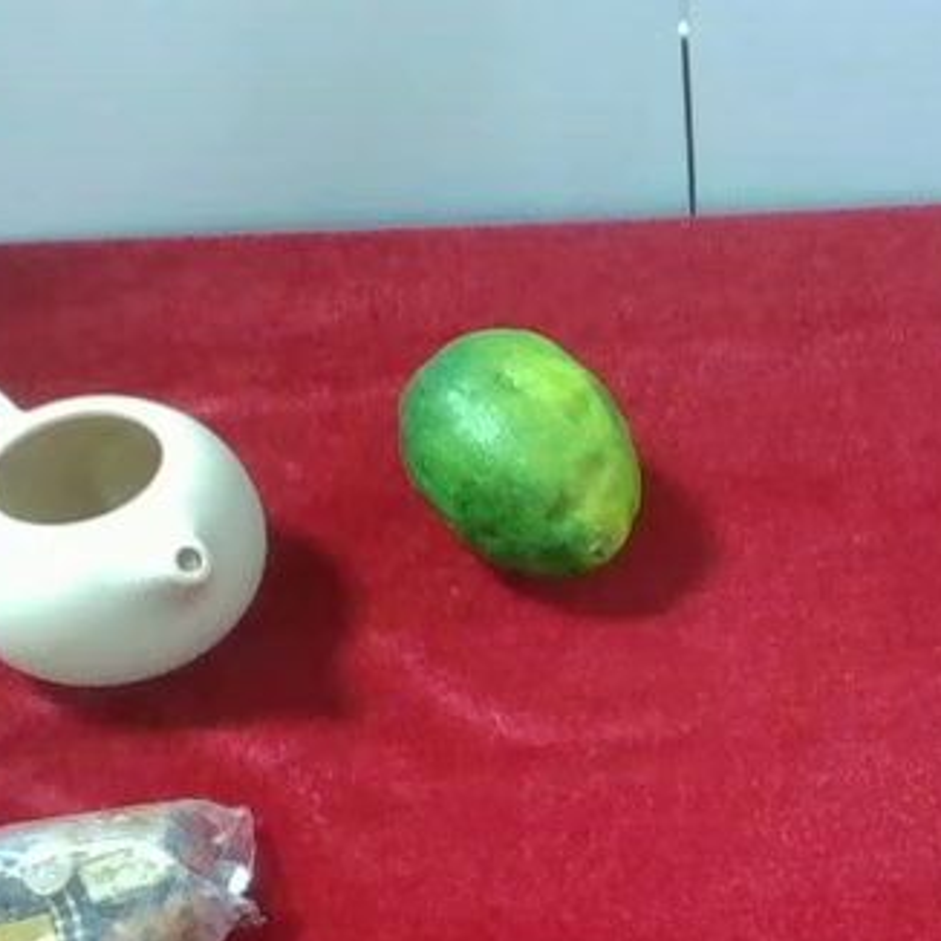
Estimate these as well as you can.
relative to the bumpy green lime-like fruit at <521, 451>, is the cream lidless teapot left or right in the picture? Answer: left
Is the width of the bumpy green lime-like fruit at <521, 451> over 0.05 m? Yes or no? Answer: Yes
